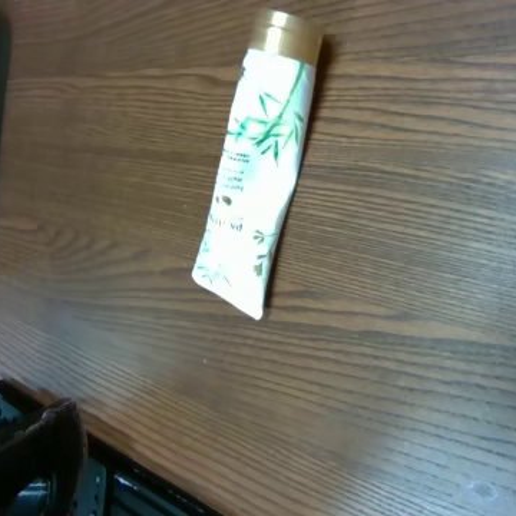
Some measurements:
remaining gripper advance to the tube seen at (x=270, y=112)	25 cm
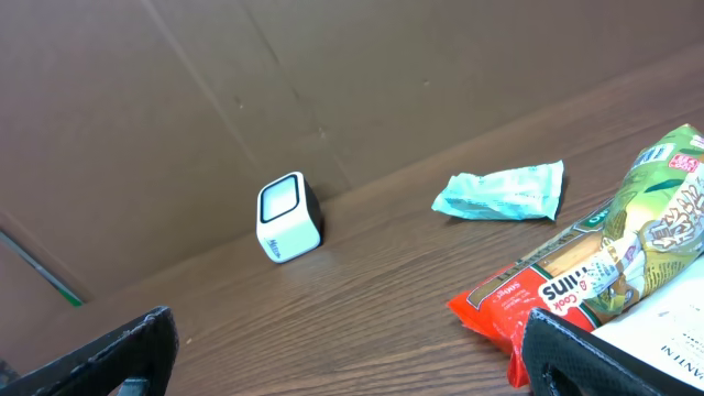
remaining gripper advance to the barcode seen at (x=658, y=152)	15 cm
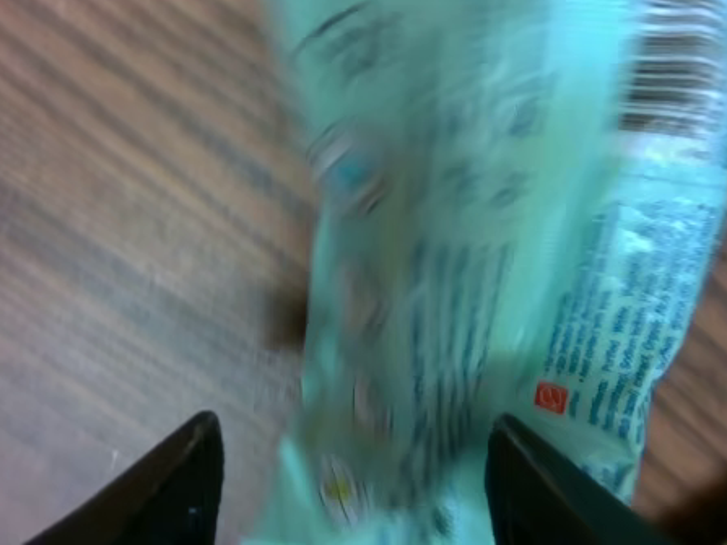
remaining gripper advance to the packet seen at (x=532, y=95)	2 cm
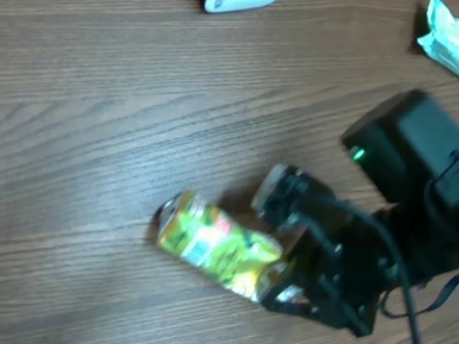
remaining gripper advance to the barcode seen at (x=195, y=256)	25 cm
